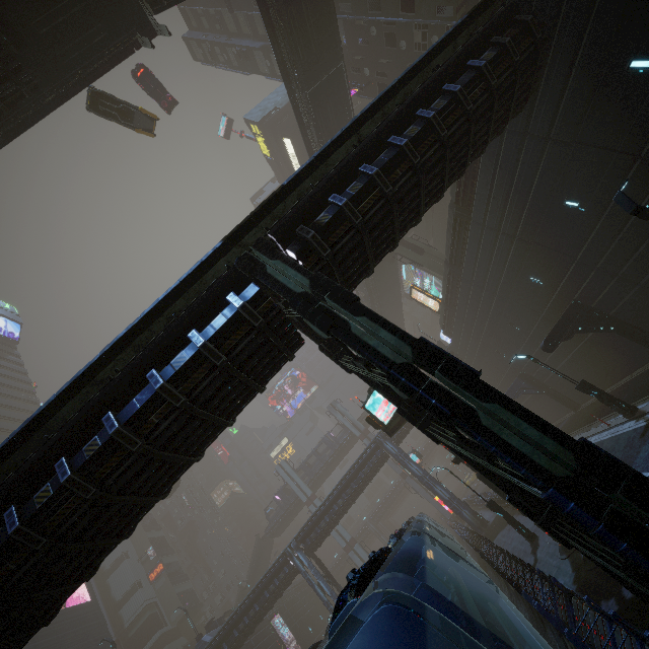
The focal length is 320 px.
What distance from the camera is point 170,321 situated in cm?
838

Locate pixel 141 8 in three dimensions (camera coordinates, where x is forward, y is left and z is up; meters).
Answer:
(18.11, 10.21, 17.63)

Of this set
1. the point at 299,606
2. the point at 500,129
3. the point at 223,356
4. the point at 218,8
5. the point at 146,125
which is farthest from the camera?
the point at 299,606

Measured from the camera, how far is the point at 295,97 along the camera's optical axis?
2394cm

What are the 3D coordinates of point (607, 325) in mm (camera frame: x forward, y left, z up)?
(18047, -15763, -28)

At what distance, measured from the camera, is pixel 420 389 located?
609 cm

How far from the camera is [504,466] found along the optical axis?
5.95 metres

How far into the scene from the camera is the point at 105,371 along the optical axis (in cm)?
802

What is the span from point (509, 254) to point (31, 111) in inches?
1092

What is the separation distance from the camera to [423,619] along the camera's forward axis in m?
3.17

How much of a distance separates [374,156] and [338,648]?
70.7 ft

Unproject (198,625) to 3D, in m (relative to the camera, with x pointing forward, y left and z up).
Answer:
(69.88, 27.19, -64.74)

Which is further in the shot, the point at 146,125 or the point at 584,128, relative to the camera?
the point at 146,125

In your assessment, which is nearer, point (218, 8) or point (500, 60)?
point (500, 60)

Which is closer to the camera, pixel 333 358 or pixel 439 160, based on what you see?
pixel 333 358

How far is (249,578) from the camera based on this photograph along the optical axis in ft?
174

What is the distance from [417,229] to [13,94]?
3829 cm

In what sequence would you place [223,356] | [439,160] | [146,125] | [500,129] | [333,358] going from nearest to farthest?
[223,356] → [333,358] → [439,160] → [500,129] → [146,125]

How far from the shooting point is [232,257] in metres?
8.97

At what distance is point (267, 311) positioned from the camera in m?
8.59

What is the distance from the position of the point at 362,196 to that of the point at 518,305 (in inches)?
742

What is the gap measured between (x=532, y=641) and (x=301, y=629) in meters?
56.0

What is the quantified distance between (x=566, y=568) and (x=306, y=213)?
1572 centimetres
